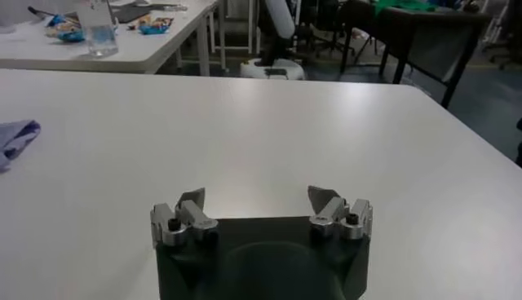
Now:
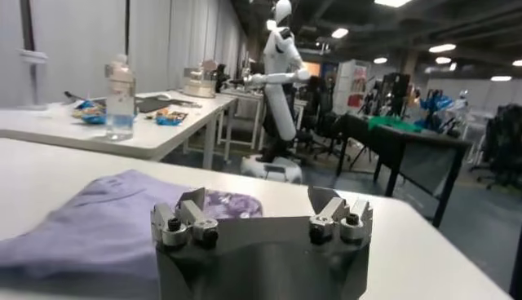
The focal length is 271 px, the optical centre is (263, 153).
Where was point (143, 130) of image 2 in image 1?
[128, 43]
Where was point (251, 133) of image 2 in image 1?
[246, 36]
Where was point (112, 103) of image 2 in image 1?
[84, 12]
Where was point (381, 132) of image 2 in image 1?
[389, 16]
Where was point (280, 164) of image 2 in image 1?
[280, 66]
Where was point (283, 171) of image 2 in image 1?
[284, 73]
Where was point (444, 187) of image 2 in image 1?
[454, 71]
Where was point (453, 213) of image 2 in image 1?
[460, 98]
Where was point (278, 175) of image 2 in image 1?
[280, 77]
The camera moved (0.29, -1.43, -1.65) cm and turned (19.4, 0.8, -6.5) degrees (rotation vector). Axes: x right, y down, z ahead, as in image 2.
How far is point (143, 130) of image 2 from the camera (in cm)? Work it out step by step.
Same point in image 1: (128, 43)
Lens distortion: small
With the camera's turn undone = (128, 43) rotated by (-19.4, -0.8, 6.5) degrees = (142, 126)
Disparity in y = 126 - 130 = -4 px, too small to triangulate
Depth ≈ 86.6 cm
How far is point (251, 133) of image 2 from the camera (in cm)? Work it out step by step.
Same point in image 1: (246, 36)
Lens distortion: small
With the camera's turn undone = (246, 36) rotated by (-19.4, -0.8, 6.5) degrees = (251, 133)
Disparity in x = 251 - 251 = 0 px, too small to triangulate
Depth ≈ 452.6 cm
